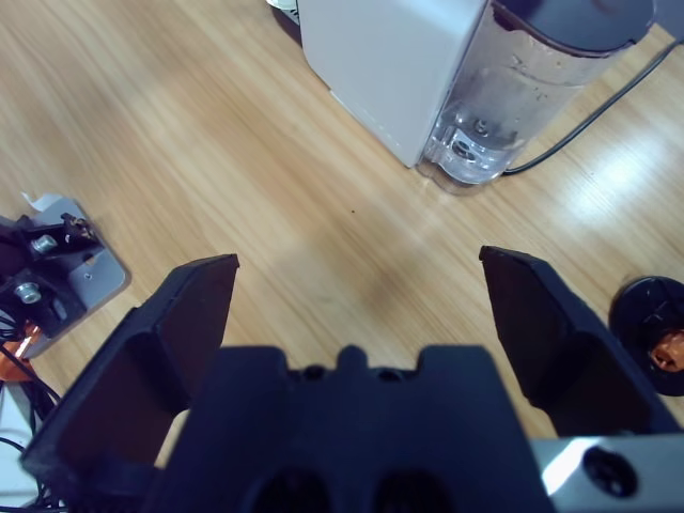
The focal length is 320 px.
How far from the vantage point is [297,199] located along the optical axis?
312mm

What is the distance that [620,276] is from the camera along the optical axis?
0.307 metres

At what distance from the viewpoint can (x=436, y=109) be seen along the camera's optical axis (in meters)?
0.244

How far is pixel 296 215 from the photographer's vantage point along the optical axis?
30.8 centimetres

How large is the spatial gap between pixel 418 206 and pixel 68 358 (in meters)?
0.342

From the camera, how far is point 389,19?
0.218 meters

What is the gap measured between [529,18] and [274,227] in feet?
0.776

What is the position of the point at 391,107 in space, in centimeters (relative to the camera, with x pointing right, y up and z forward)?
(3.6, 14.5, 27.9)

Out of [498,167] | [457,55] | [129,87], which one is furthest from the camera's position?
[129,87]

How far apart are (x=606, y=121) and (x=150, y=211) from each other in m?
0.496

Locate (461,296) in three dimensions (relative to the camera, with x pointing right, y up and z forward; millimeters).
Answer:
(103, -23, 295)

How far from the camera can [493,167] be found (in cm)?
27.4

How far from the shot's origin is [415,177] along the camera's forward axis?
32.4 cm

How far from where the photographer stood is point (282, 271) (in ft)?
0.963

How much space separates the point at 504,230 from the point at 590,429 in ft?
0.898

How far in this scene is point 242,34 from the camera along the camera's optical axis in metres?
0.359

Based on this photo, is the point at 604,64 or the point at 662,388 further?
the point at 662,388

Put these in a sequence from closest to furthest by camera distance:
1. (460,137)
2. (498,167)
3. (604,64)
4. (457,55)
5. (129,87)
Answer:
(604,64) < (457,55) < (460,137) < (498,167) < (129,87)

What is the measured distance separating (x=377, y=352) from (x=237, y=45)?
368mm

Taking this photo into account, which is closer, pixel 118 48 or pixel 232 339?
pixel 232 339

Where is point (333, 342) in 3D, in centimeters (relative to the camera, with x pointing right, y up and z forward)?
(-1.5, -6.3, 28.1)

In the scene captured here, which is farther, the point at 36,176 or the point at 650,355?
the point at 36,176

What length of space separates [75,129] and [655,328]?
59.6cm
